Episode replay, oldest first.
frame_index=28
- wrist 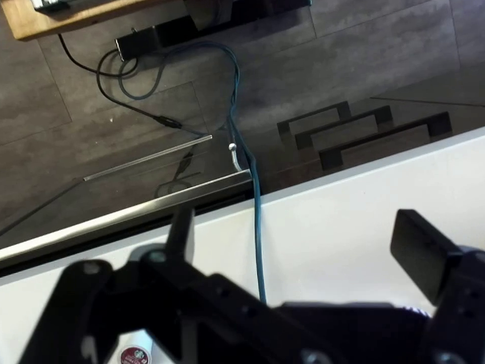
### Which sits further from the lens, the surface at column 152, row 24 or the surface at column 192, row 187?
The surface at column 152, row 24

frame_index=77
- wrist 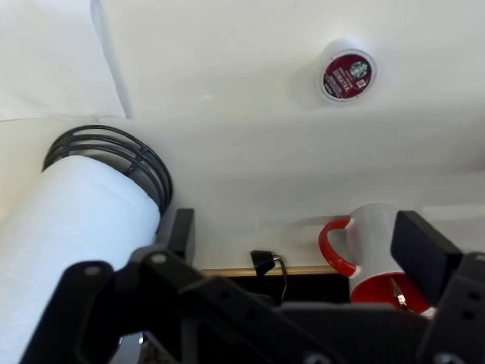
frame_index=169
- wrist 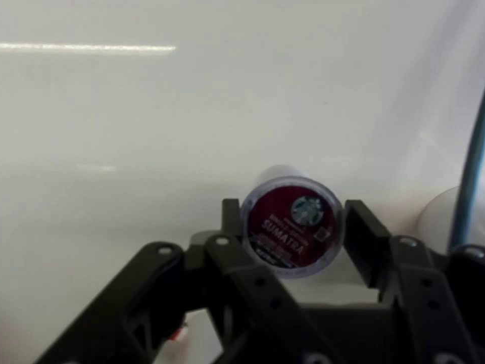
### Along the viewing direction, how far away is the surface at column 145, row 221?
12.9 inches

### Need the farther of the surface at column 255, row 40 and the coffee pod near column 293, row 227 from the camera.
The surface at column 255, row 40

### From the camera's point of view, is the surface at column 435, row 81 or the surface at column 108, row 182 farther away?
The surface at column 108, row 182

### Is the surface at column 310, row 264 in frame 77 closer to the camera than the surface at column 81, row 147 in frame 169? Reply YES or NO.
NO

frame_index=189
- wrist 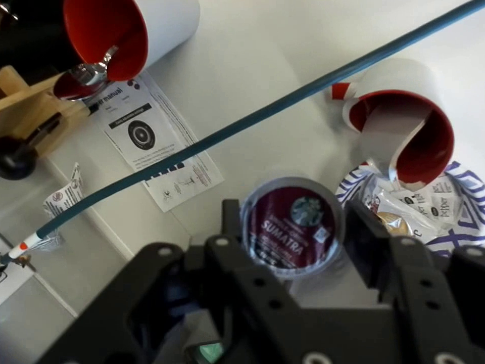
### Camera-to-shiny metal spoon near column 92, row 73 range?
13.1 inches

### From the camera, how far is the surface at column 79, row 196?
23.5 inches

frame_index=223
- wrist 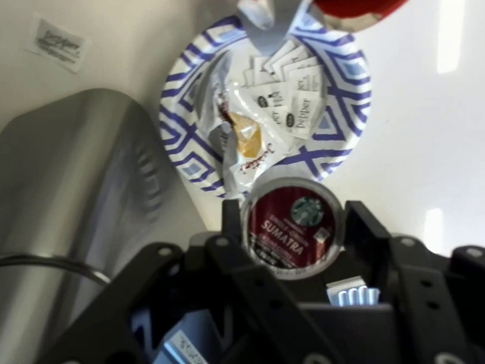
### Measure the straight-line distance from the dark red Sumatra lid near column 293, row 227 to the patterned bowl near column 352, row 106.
5.7 inches

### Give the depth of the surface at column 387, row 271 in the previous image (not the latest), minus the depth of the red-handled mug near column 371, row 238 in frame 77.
-12.4 inches

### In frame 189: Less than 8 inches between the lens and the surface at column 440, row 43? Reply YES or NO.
NO

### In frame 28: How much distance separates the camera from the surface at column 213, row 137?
45.5 inches

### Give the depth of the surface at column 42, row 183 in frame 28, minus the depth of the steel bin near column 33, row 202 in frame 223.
47.2 inches

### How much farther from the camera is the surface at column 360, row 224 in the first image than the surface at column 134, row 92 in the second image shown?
5.6 inches

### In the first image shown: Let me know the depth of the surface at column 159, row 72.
50.9 inches

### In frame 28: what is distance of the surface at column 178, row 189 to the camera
23.3 inches

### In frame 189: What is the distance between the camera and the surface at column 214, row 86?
17.4 inches

